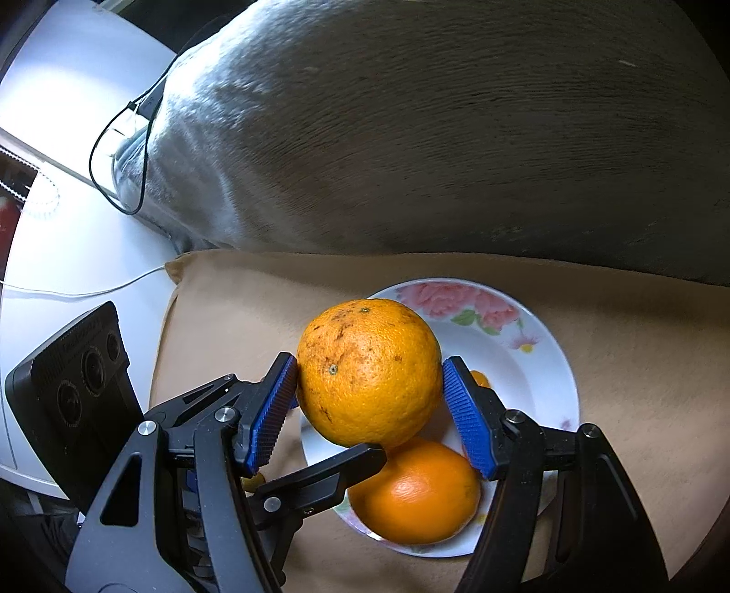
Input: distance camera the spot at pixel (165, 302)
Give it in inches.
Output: 17.1in
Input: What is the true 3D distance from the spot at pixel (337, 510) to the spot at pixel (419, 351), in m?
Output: 0.136m
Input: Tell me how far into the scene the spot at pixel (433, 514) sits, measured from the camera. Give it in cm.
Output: 9.2cm
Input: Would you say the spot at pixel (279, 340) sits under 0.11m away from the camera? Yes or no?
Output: No
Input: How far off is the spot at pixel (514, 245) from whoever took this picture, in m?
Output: 0.140m
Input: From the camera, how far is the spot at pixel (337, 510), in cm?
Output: 14.4cm
